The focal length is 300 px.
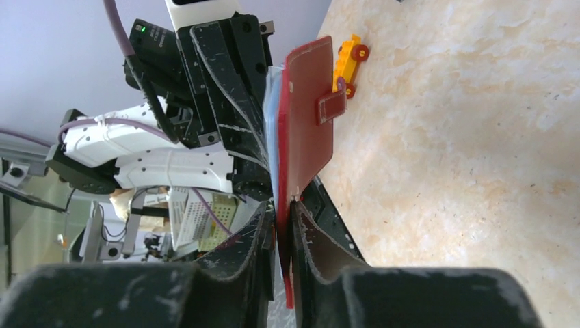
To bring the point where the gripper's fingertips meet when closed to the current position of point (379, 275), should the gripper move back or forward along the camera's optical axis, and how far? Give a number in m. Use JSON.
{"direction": "back", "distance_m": 0.116}

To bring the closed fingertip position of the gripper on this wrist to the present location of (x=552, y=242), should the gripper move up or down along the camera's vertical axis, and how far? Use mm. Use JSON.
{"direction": "down", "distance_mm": 37}

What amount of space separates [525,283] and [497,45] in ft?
0.720

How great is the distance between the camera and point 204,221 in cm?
100.2

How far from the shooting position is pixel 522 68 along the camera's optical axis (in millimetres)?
262

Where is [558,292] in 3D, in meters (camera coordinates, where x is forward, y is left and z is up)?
(0.211, -0.193, -0.091)

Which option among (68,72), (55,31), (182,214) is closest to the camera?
(55,31)

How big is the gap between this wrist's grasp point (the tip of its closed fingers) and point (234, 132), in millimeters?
118

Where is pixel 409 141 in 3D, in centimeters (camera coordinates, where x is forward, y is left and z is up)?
(36.8, -14.8, 3.0)

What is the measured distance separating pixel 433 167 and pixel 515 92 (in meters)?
0.104

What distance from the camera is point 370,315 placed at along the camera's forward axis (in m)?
0.030

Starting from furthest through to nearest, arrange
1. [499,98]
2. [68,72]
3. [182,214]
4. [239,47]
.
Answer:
[182,214] → [68,72] → [499,98] → [239,47]

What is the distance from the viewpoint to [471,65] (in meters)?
0.310

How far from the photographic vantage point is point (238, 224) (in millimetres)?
942

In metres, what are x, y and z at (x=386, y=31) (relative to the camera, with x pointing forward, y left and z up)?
(0.453, -0.149, 0.207)

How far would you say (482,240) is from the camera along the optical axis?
0.869ft

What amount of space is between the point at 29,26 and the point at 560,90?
85.6 cm

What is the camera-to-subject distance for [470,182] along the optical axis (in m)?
0.286

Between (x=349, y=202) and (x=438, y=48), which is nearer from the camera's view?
(x=438, y=48)

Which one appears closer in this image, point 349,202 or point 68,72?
point 349,202

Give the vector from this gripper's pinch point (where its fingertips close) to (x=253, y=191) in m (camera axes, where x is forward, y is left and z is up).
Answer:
(0.373, 0.061, -0.025)

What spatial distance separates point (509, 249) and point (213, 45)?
0.289m

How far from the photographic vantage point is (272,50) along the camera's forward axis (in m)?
0.735

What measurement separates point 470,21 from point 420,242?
24.9 centimetres

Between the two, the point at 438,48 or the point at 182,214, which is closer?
the point at 438,48

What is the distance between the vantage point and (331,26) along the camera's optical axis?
629 mm

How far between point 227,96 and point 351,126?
311mm
